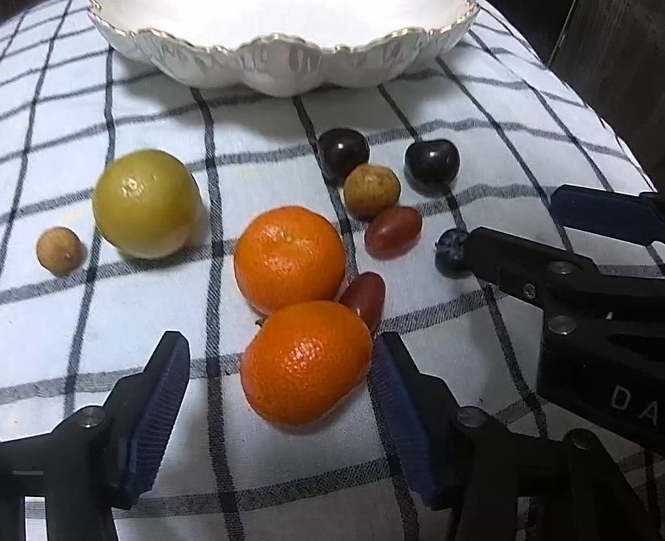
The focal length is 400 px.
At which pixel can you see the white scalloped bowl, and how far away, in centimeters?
(284,63), 16.9 centimeters

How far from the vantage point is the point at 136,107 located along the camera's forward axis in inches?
8.75

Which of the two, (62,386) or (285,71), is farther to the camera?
(285,71)

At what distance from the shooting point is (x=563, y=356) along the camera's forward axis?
2.98 inches

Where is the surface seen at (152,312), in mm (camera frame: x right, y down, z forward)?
(-77, 19, 162)

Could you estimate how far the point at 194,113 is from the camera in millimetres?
222

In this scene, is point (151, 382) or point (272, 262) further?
point (272, 262)

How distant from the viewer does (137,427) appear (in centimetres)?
7.3

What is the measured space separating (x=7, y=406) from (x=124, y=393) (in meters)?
0.110

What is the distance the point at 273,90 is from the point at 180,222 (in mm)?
90

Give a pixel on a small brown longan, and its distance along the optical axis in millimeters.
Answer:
(59, 251), 155 millimeters

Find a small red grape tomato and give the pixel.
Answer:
(362, 298)

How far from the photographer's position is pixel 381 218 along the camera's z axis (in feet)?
0.593

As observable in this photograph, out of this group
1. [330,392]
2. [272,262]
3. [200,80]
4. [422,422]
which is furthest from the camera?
[200,80]

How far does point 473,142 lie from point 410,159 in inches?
2.29

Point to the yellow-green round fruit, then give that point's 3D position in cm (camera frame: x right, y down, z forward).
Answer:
(145, 203), at (-7.3, -2.6, 14.5)

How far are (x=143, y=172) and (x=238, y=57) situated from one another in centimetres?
7.2

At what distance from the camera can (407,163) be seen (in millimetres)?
199

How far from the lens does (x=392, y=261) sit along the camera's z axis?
184mm

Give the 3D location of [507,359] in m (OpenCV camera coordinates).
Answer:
(0.078, 0.040, 0.164)

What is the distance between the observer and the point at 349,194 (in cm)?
18.5
